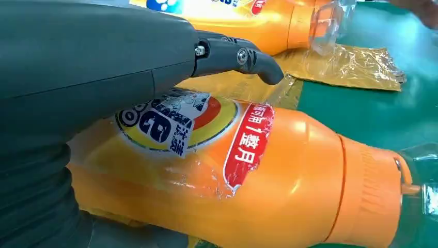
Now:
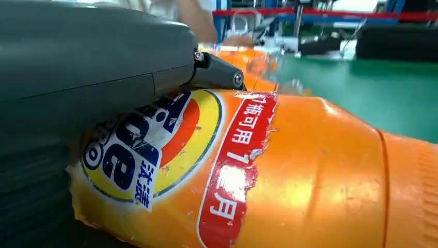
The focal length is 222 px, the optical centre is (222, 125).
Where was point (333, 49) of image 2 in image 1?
out of view
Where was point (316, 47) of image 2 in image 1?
out of view
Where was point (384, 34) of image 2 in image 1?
out of view
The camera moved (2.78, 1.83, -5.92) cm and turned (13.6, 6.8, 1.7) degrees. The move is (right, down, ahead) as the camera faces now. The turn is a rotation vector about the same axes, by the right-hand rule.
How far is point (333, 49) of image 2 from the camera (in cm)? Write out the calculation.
In image 1: out of view, so can't triangulate
Estimated depth ≈ 71.0 cm
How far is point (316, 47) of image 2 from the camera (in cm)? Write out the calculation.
In image 1: out of view, so can't triangulate
Estimated depth ≈ 71.5 cm
